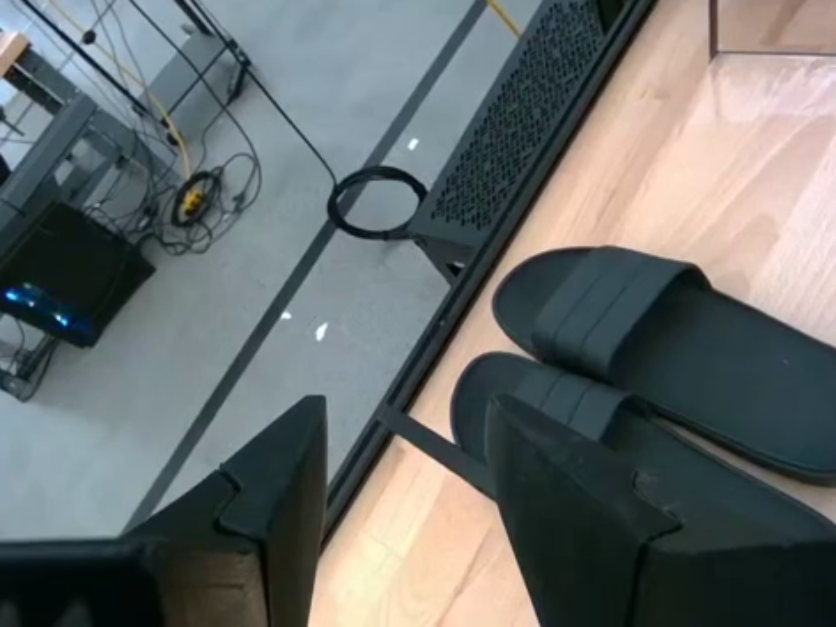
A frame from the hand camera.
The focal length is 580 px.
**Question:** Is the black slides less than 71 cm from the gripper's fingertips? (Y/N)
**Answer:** Y

